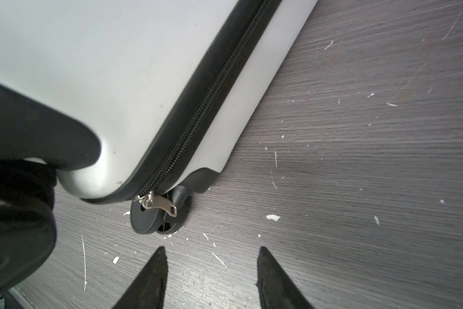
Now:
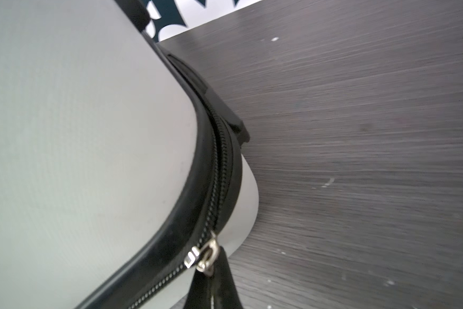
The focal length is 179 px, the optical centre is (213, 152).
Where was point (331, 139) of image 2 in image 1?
[334, 12]
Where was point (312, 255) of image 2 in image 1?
[318, 94]
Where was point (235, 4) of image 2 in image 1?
out of view
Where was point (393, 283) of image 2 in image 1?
[378, 92]
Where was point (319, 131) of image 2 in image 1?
[324, 8]
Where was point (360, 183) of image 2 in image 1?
[357, 37]
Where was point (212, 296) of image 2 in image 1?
moved
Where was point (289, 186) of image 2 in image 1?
[299, 55]
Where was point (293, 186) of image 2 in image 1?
[302, 54]
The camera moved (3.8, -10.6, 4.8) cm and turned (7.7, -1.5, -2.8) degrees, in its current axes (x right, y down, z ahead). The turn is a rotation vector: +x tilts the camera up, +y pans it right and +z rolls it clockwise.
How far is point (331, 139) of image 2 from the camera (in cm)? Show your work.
Same point in image 1: (334, 12)
Lens distortion: small, but non-square pixels can throw off triangulation
Depth by eye ≈ 17.6 cm
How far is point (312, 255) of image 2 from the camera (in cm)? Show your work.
Same point in image 1: (318, 94)
Lens distortion: small, but non-square pixels can throw off triangulation
Depth by eye ≈ 14.7 cm
